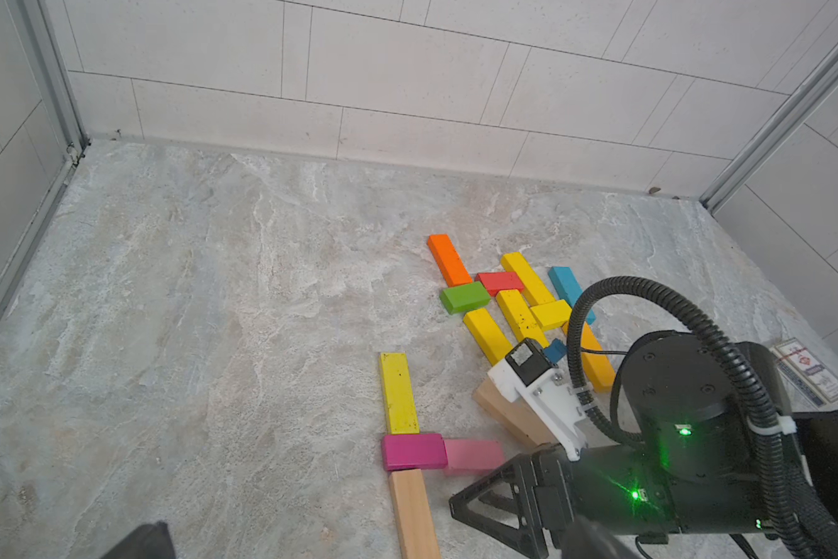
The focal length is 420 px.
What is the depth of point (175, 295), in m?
0.455
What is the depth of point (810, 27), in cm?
63.0
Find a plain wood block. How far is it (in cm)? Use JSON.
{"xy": [407, 485], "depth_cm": 37.0}
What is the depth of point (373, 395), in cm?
42.8
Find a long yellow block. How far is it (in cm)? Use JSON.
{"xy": [394, 365], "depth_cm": 44.4}
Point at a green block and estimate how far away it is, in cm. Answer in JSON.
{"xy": [465, 297], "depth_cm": 51.9}
